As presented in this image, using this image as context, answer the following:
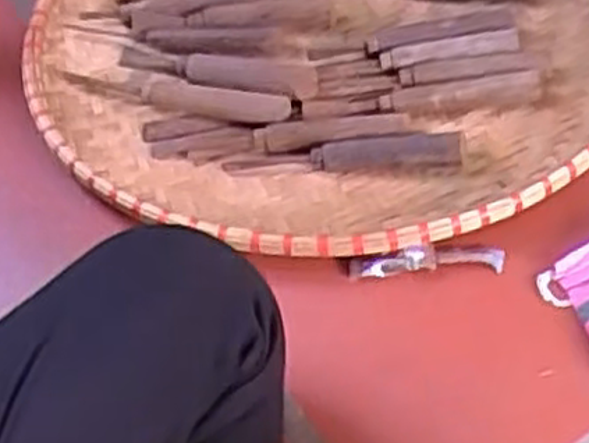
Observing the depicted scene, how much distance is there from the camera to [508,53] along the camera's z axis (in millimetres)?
733

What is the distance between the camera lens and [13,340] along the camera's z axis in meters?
0.491

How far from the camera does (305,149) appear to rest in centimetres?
70.8

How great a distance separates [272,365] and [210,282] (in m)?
0.050

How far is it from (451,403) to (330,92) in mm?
267

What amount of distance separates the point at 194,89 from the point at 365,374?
0.883 feet

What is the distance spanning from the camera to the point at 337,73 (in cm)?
75.7

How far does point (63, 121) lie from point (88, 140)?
1.09 inches

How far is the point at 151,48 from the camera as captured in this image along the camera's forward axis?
789 millimetres

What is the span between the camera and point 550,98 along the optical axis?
72.4 cm

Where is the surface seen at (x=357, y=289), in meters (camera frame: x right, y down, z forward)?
(0.041, 0.043, 0.640)

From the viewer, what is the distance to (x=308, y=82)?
74.6 cm

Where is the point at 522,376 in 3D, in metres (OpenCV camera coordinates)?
(0.138, 0.093, 0.592)

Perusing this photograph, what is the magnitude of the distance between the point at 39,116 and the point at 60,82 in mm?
54

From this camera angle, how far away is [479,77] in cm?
72.8

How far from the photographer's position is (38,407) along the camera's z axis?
1.500 ft

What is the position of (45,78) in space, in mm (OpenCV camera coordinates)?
(-189, -109, 766)
